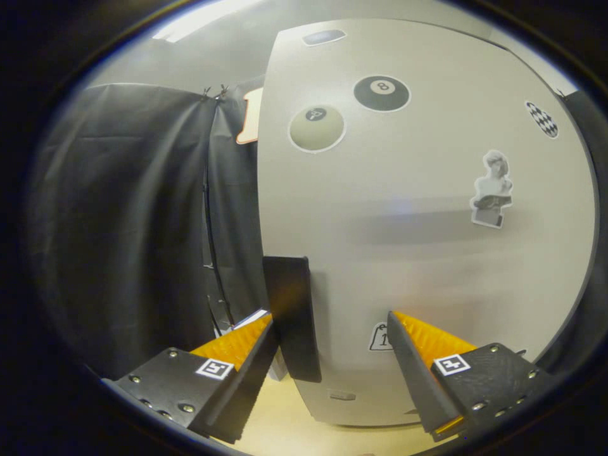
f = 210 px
Query: Could you estimate how far the spot at pixel (x=190, y=244) is from the camera? Answer in m.
Result: 0.554m.
Query: The spot at pixel (x=242, y=194) or the spot at pixel (x=460, y=228): which one is nearer the camera?
Result: The spot at pixel (x=460, y=228).
Query: What distance is the pale grey cabinet door at (x=420, y=240) from the camera at? Answer in m.
Result: 0.106m.
Query: Compute the depth of the spot at pixel (x=367, y=105) in camera coordinates. Answer in m.
Result: 0.110m.
